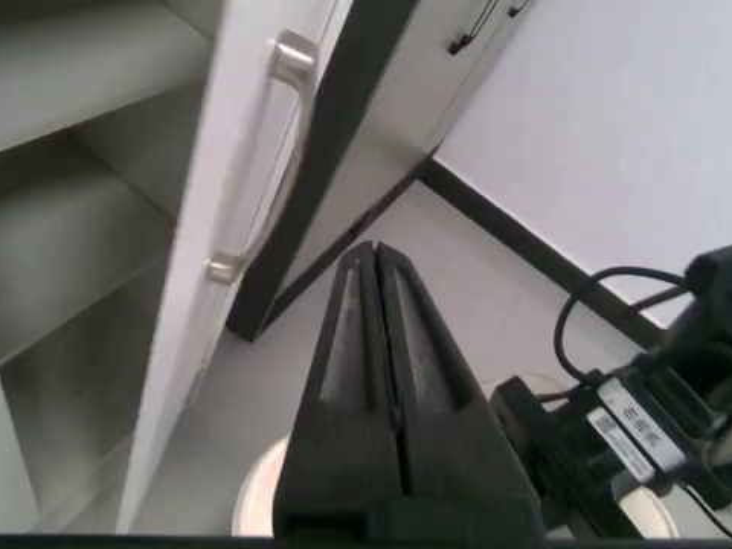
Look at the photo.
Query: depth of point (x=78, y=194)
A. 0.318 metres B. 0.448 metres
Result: A.
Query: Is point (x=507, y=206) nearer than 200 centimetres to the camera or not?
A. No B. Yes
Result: B.
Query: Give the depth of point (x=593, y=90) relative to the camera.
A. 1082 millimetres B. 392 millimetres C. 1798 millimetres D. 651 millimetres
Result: A.
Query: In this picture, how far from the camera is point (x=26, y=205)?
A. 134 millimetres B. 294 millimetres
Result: B.
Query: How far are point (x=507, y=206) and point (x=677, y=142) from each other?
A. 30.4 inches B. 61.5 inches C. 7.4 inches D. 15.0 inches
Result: D.
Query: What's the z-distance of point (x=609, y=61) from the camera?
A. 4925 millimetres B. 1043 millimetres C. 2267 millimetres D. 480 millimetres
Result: B.
